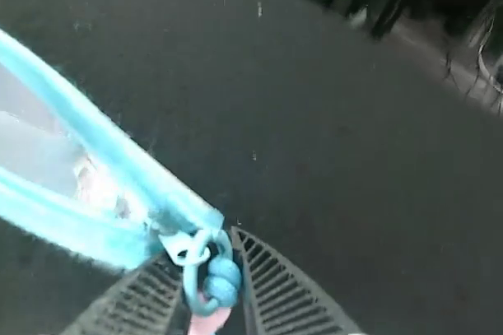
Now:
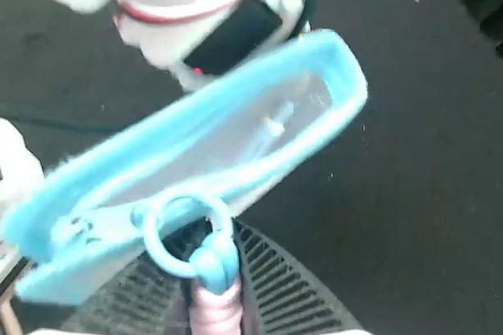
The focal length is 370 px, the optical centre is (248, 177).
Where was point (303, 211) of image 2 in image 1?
hidden
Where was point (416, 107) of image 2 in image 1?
[305, 105]
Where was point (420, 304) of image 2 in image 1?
[392, 316]
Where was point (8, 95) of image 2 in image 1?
out of view
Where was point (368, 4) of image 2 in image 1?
[216, 21]
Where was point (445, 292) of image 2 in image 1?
[414, 289]
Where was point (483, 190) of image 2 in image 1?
[409, 161]
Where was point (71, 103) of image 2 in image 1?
out of view
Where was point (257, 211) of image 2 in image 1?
hidden
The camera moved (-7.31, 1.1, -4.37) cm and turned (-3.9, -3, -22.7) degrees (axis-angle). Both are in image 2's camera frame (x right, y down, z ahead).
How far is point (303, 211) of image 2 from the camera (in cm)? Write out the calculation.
In image 1: hidden, so can't triangulate
Estimated depth ≈ 32.5 cm
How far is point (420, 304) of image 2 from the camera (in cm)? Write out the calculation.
In image 1: (392, 316)
Lens distortion: small
Without the rotation = (392, 316) rotated by (3.9, 3, 22.7) degrees = (350, 338)
Disparity in x = 350 - 420 = -70 px
Pixels from centre = 350 - 248 = 102 px
Depth = (focal length × move right - pixels from centre × move ahead) / disparity = (370 × (-7.31) - 102 × (-4.37)) / (-70) = (-2704.7 - (-445.74)) / (-70) = -2258.96 / (-70) = 32.3 cm
